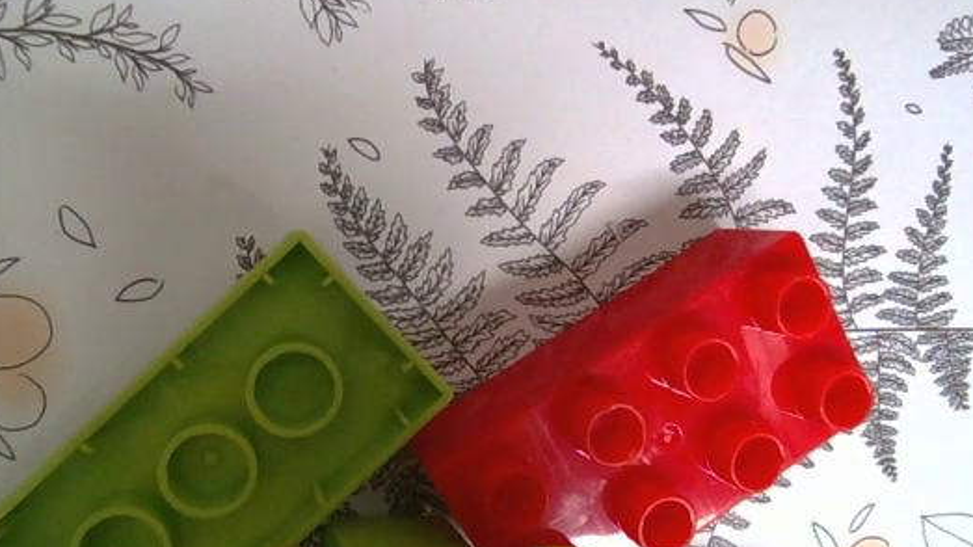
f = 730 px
Is the red brick @ (665, 400)'s pixel column index in the image lower than the upturned green brick @ (201, 449)'s? Answer in JSON.

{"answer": "no"}

Sweeping a sheet leftward across the whole view, which ends up covered first: the red brick @ (665, 400) or the upturned green brick @ (201, 449)? Answer in JSON.

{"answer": "the red brick"}

